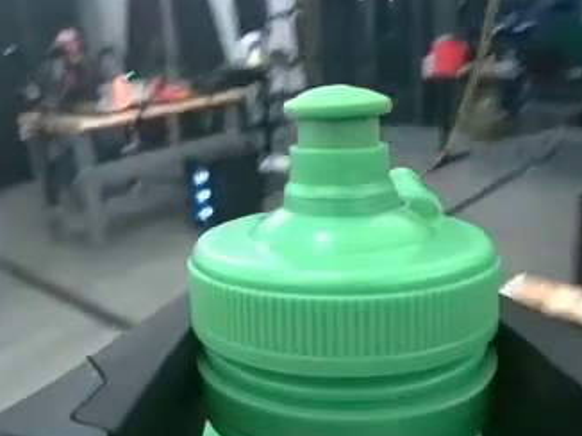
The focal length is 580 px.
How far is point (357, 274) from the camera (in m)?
0.074
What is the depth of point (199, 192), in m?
3.553
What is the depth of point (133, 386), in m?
0.067
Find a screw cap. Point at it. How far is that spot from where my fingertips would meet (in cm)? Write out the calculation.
Where the fingertips would meet: at (341, 312), depth ~ 11.0 cm
Screw cap: at (341, 304), depth ~ 7.2 cm
Forward = object depth - fingertip depth = 7.2 - 11.0 = -3.8 cm
Right of the fingertips ~ -0.3 cm
Down from the fingertips ~ -0.7 cm
Total distance = sqrt(forward**2 + right**2 + down**2) = sqrt((-3.8)**2 + (-0.3)**2 + (-0.7)**2) = 3.9 cm
